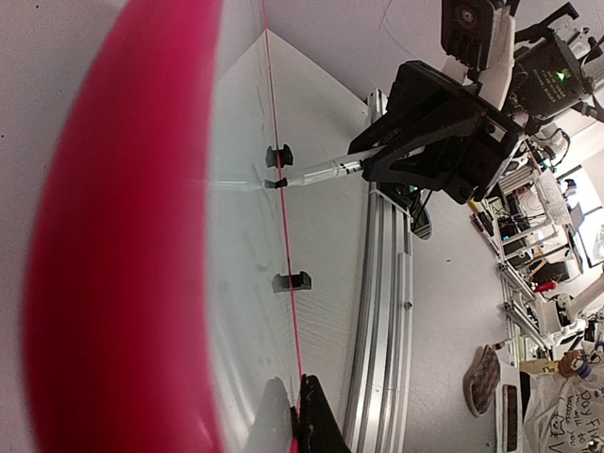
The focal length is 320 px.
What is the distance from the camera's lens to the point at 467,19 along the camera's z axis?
0.137 m

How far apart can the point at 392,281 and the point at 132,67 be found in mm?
413

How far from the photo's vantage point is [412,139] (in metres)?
0.168

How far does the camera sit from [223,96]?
0.359 meters

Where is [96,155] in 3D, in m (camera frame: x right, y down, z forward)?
(-0.168, -0.056, 0.235)

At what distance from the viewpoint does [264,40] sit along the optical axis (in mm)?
516

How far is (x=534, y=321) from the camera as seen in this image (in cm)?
74.5

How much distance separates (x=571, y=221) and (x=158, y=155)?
1862 millimetres

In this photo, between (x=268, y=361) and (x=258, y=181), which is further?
(x=258, y=181)

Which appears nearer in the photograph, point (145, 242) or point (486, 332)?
point (145, 242)

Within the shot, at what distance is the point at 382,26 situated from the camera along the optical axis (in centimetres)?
53.5

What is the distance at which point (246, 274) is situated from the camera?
0.295 m

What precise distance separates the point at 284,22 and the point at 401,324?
58.3 centimetres

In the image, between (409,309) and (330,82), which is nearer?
(409,309)

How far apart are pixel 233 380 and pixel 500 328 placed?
2.109 feet

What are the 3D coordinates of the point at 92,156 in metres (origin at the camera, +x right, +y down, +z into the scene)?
(-0.172, -0.055, 0.233)

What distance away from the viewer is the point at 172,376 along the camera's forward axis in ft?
0.673

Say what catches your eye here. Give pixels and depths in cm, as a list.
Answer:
- marker (321, 173): 15.9 cm
